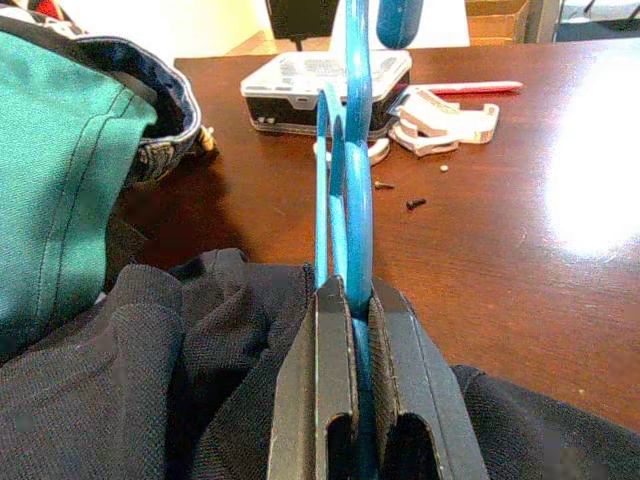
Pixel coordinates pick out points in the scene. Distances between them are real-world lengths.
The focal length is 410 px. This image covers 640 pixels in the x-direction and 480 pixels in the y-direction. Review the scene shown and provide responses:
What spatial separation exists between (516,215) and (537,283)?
0.201ft

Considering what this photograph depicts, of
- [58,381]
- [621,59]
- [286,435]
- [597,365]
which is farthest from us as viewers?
[621,59]

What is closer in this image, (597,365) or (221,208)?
(597,365)

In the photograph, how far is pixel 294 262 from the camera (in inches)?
10.66

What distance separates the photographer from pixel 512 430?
13.4cm

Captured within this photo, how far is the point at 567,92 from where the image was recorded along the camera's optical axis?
0.385 meters

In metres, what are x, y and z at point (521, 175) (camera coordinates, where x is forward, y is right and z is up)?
(0.302, 0.153, 0.042)

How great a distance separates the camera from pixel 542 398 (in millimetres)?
153

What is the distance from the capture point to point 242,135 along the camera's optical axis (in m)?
0.444

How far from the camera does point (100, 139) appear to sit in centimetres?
17.2

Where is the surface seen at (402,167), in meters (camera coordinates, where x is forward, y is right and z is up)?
(0.340, 0.072, 0.054)

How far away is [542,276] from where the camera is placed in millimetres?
227

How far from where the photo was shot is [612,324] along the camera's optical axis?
19.7 cm

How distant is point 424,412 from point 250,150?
375 mm

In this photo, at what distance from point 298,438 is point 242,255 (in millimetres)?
209

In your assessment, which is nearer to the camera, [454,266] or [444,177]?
[454,266]
